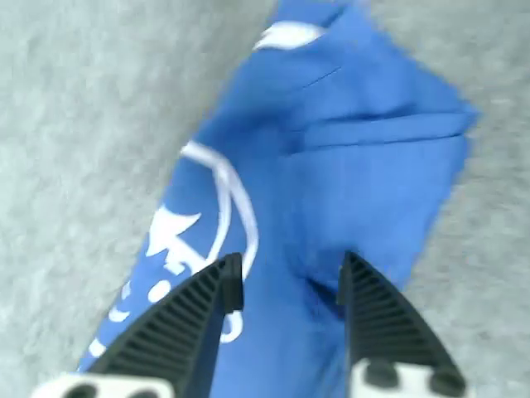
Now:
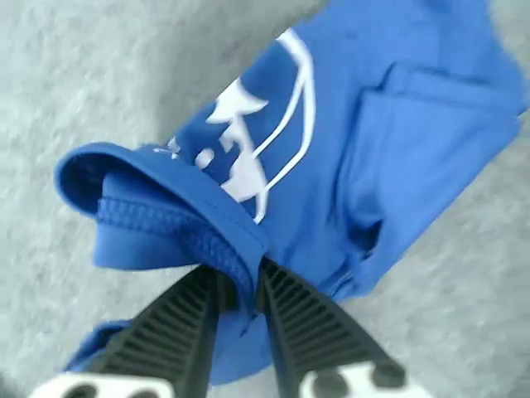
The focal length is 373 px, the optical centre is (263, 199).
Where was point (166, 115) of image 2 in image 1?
[117, 264]
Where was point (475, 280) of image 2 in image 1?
[512, 315]
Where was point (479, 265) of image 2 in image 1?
[509, 296]
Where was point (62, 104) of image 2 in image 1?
[26, 292]
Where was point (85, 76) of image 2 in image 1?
[35, 258]
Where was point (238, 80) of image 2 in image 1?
[163, 206]
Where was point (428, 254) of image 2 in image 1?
[442, 306]
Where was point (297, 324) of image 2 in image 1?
on the gripper
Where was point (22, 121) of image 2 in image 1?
[0, 320]
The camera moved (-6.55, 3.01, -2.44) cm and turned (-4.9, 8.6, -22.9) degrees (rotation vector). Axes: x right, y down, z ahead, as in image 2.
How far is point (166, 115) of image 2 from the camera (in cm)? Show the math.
In image 1: (117, 264)
Lens distortion: small
Without the rotation = (117, 264) rotated by (4.9, -8.6, 22.9) degrees = (41, 158)
Parallax in x = 41 − 166 = -125 px
Pixels from centre = 41 − 263 = -222 px
Depth = (focal length × move right − pixels from centre × move ahead) ÷ parallax = (373 × (-6.55) − (-222) × (-2.44)) ÷ (-125) = (-2443.15 − 541.68) ÷ (-125) = -2984.83 ÷ (-125) = 23.9 cm
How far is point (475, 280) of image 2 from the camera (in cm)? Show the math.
In image 1: (512, 315)
Lens distortion: small
Without the rotation = (512, 315) rotated by (4.9, -8.6, 22.9) degrees = (383, 343)
Parallax in x = 383 − 475 = -92 px
Pixels from centre = 383 − 263 = 120 px
Depth = (focal length × move right − pixels from centre × move ahead) ÷ parallax = (373 × (-6.55) − 120 × (-2.44)) ÷ (-92) = (-2443.15 − (-292.8)) ÷ (-92) = -2150.35 ÷ (-92) = 23.4 cm
